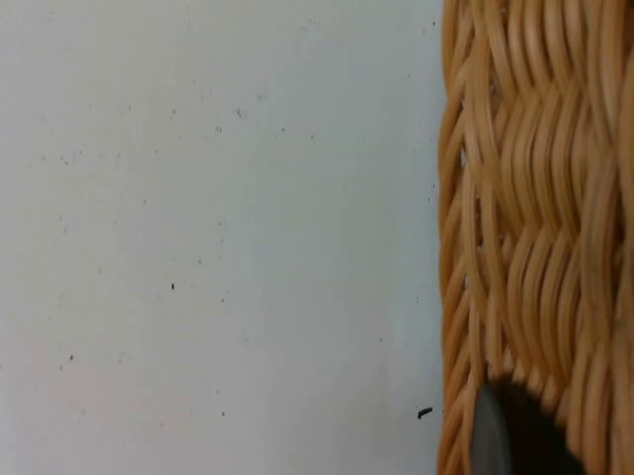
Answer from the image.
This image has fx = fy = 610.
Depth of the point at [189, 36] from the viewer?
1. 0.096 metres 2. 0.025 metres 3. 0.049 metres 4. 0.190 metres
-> 4
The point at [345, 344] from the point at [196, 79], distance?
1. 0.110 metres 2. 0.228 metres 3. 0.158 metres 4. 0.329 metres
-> 1
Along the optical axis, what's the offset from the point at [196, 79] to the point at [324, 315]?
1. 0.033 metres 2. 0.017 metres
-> 1
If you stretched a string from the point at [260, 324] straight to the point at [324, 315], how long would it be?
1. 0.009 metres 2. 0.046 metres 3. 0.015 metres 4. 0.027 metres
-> 4
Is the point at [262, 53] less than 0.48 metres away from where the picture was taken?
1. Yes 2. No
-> 1
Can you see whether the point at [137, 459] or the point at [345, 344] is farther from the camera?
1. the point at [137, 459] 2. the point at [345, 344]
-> 2
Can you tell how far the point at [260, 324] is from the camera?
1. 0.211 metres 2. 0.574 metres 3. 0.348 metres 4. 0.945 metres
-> 1
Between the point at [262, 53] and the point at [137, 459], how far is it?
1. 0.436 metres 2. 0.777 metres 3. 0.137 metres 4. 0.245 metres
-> 3
